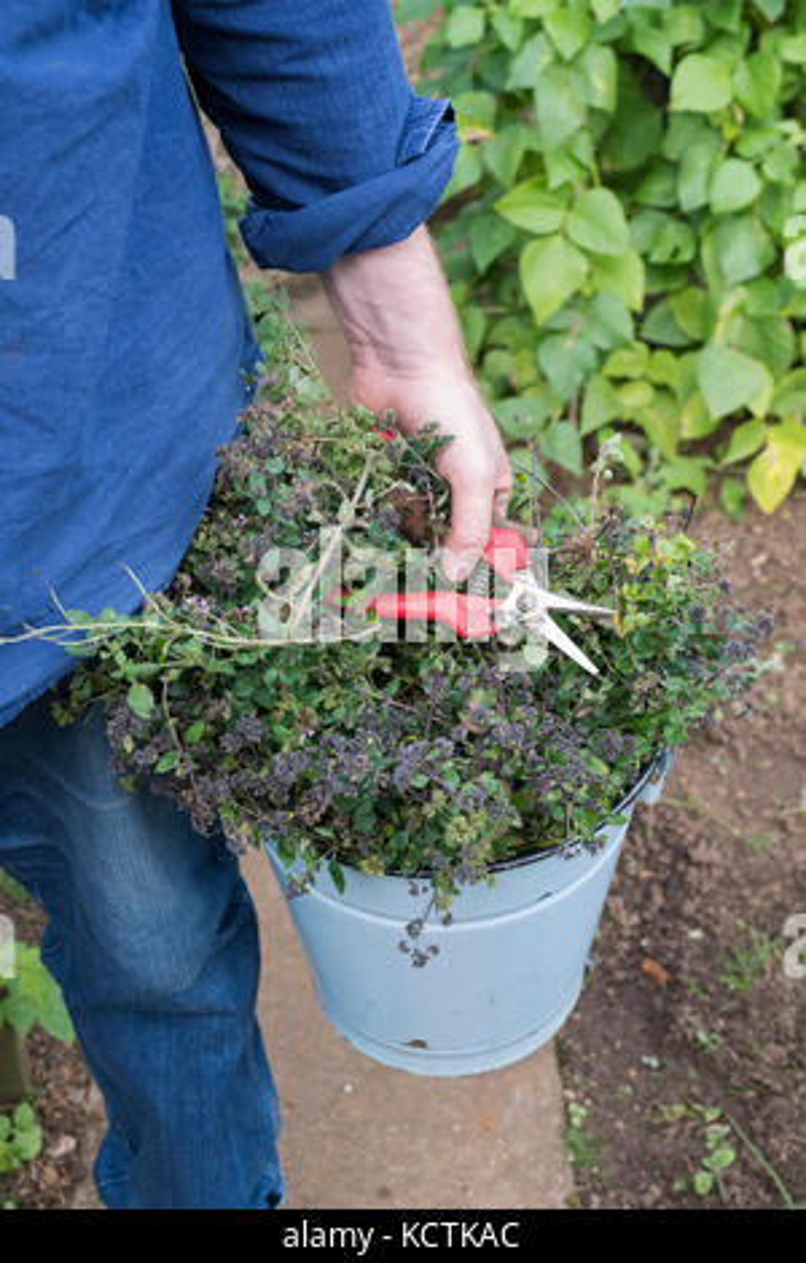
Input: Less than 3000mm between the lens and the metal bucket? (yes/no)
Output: Yes.
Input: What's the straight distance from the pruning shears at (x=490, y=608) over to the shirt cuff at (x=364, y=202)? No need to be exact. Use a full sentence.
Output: The estimated distance from the shirt cuff at (x=364, y=202) to the pruning shears at (x=490, y=608) is 277mm.
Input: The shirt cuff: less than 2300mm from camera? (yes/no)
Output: Yes.
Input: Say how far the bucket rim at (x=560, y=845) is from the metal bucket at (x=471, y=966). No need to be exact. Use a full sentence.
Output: The metal bucket at (x=471, y=966) lies at a distance from the bucket rim at (x=560, y=845) of about 156mm.
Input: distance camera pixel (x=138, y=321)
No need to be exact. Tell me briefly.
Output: Pixel (x=138, y=321) has a depth from the camera of 1109mm.
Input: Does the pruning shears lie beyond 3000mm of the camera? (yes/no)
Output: No.
